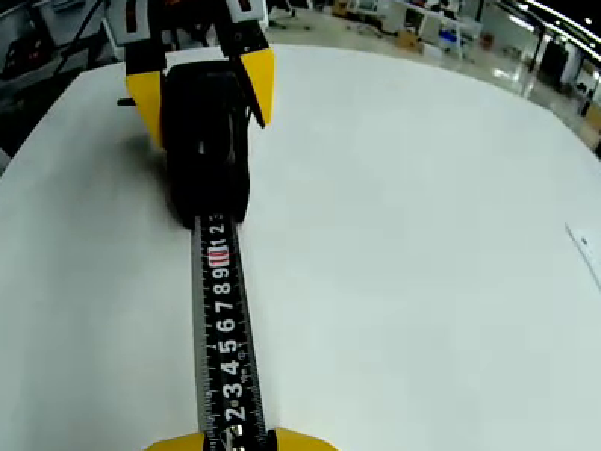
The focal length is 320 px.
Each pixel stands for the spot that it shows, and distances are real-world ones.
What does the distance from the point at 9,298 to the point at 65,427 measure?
0.299 ft

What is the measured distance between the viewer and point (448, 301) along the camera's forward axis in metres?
0.17

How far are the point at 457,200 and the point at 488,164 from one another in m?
0.11

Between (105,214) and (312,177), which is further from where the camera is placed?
(312,177)

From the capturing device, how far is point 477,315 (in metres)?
0.17

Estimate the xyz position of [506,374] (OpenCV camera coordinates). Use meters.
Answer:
(0.127, 0.079, 0.147)

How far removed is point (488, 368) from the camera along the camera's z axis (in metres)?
0.15

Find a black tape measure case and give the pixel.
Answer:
(205,144)

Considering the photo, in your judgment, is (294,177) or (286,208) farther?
(294,177)

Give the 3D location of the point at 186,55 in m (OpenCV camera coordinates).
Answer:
(-0.172, -0.292, 0.458)

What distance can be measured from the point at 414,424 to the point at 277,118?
26.0 cm

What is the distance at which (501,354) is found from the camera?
0.16 m

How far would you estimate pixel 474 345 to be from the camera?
0.16 m

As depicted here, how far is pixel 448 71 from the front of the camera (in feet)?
1.89

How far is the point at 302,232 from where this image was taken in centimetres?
19.3

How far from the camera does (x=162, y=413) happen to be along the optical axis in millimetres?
110

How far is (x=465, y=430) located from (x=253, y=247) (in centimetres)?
15.4

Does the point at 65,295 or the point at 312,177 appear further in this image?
the point at 312,177
